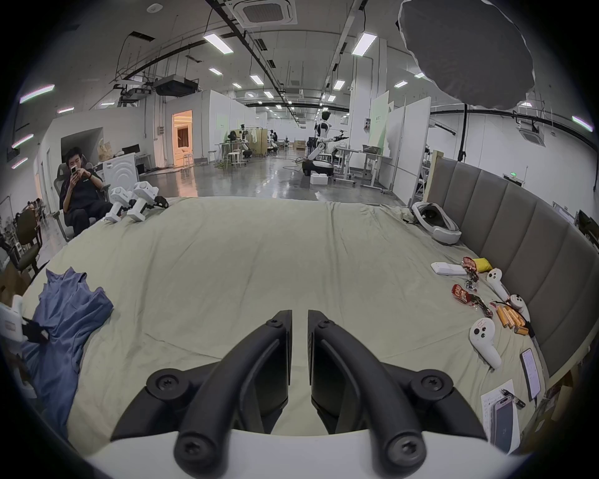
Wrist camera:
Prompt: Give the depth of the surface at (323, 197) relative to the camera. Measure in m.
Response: 2.64 m

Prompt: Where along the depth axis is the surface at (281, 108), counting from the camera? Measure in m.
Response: 5.57 m

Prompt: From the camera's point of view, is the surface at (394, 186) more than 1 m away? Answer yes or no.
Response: yes

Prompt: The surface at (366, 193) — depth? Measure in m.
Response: 3.08 m

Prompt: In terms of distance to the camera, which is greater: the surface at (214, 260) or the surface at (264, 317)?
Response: the surface at (214, 260)

